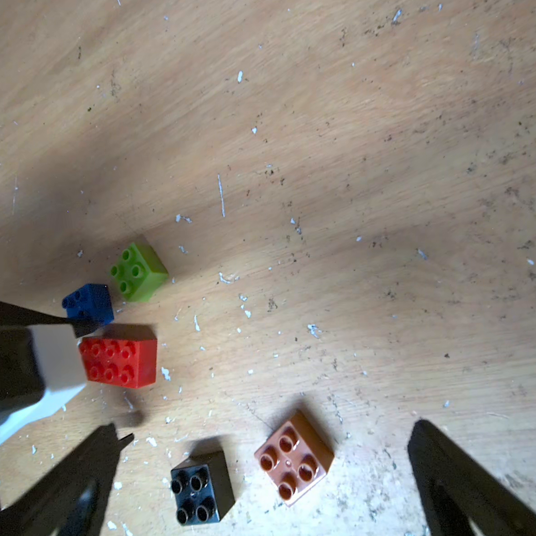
**Looking at the image, how far left or right of the fingertips is the black brick at (201, 487)?**
Left: 3.3 centimetres

**Is the gripper going to be short of the orange brick at (293, 457) even after moving 3.1 centimetres in the direction it points?**
Yes

**how far in front of the tool tip is the black brick at (201, 487), along the approach**
4.8 centimetres

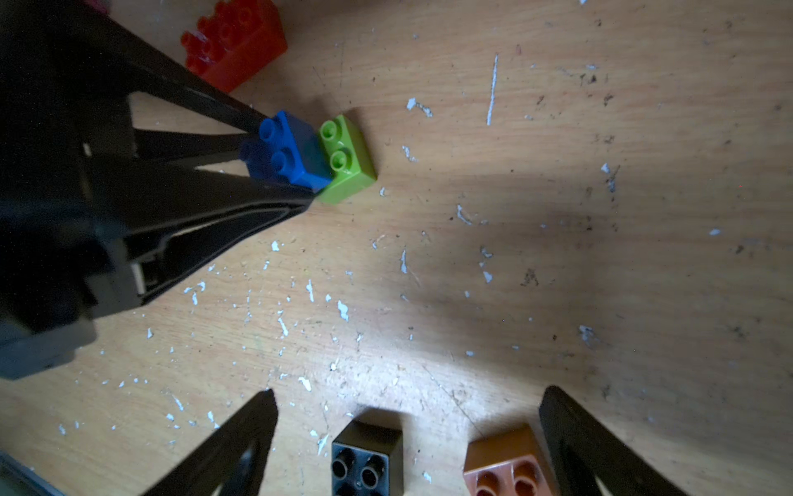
**Looking at the image, how far left or right of the fingertips is the black brick at (366, 459)?**
Left: 1.7 centimetres

**how far in front of the tool tip is the black brick at (366, 459), along the approach**
1.3 centimetres

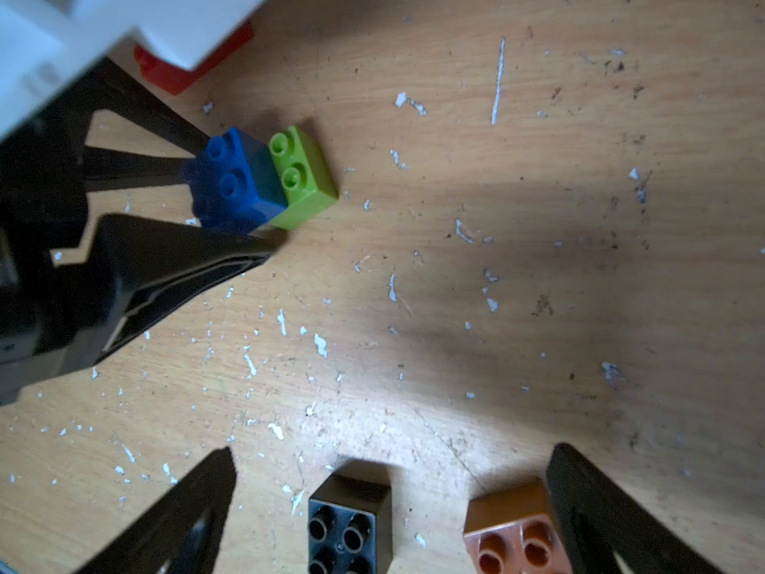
**Looking at the image, how far left or right of the fingertips is the black brick at (348, 521)?**
Left: 1.4 centimetres

**how far in front of the tool tip is the lime brick at (306, 177), along the approach**
8.4 centimetres

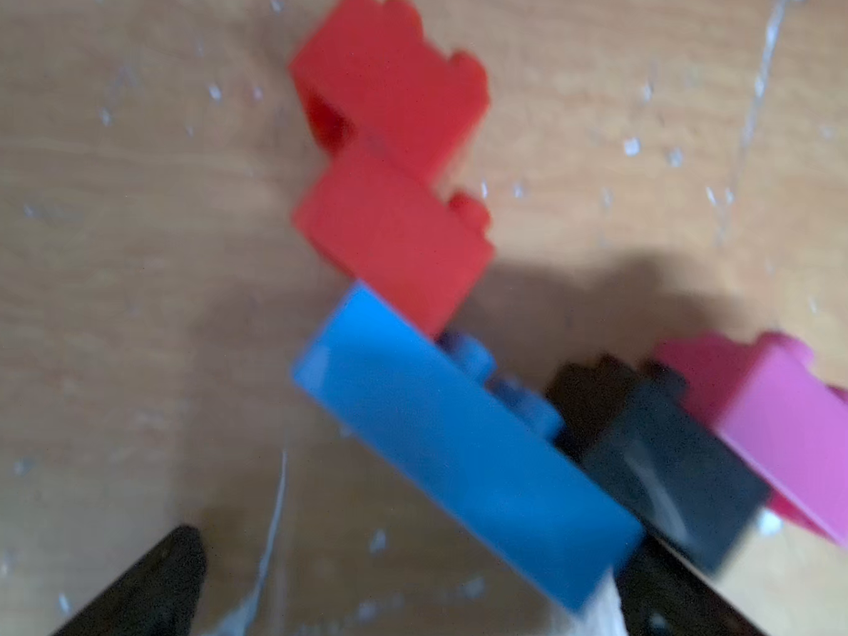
**Looking at the image, how far left or right of the fingertips is the black brick at (675, 468)?**
Right: 4.7 centimetres

